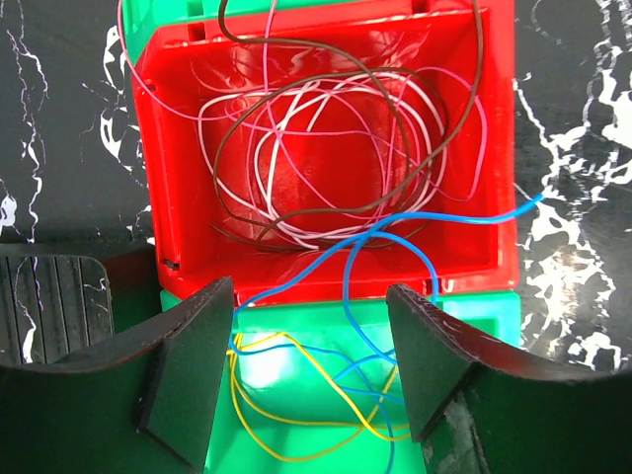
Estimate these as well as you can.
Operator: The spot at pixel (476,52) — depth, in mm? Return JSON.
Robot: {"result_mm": 153}
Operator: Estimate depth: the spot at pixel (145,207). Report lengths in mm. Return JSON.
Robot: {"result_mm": 248}
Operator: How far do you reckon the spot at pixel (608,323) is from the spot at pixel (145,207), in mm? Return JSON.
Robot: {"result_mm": 302}
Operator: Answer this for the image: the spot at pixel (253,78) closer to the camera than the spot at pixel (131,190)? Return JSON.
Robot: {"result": true}
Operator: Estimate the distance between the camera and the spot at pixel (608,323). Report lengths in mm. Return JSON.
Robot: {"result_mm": 237}
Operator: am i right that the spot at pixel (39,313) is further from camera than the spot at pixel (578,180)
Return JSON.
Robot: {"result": true}
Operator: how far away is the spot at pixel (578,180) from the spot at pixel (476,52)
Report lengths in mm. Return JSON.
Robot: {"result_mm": 124}
